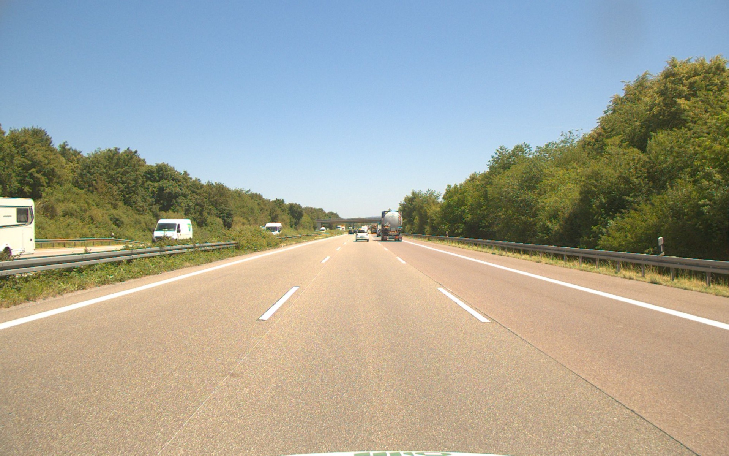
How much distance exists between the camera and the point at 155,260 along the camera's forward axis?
2322cm

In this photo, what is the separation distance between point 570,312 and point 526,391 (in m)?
5.87

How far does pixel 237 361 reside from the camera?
7.03 metres

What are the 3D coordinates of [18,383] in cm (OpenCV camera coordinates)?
(-344, 149, 600)

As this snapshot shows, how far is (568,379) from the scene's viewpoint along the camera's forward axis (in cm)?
631

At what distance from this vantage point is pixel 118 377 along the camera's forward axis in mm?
6329

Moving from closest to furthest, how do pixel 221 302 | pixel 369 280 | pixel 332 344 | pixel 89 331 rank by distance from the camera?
pixel 332 344, pixel 89 331, pixel 221 302, pixel 369 280

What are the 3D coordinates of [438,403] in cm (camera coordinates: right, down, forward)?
(60, 152, 544)

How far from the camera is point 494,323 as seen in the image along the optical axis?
10.1 metres

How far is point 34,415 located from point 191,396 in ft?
4.11

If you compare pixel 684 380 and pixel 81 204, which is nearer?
pixel 684 380

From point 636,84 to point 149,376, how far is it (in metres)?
59.4

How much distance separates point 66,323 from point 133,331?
1.58 metres

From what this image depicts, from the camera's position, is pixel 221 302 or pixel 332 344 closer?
pixel 332 344

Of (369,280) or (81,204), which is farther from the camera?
(81,204)

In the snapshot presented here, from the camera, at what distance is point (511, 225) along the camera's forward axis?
198 ft

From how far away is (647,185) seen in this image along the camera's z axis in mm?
35205

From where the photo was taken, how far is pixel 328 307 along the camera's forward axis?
12.0m

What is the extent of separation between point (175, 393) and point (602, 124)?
5107 centimetres

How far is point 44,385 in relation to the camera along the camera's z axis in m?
6.00

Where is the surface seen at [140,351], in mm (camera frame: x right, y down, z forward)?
(-2854, 1501, 7617)

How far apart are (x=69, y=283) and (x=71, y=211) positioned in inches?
2277

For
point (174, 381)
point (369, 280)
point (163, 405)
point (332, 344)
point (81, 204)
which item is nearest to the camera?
point (163, 405)
